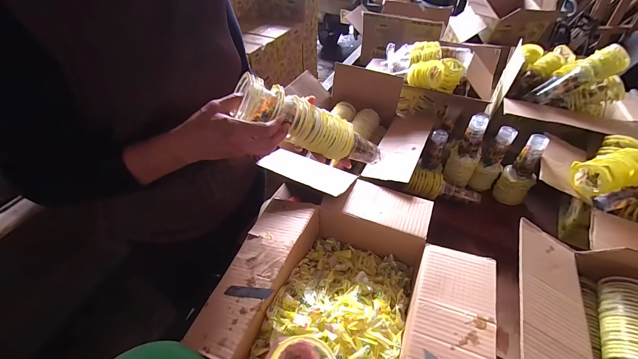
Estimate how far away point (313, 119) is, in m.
0.467
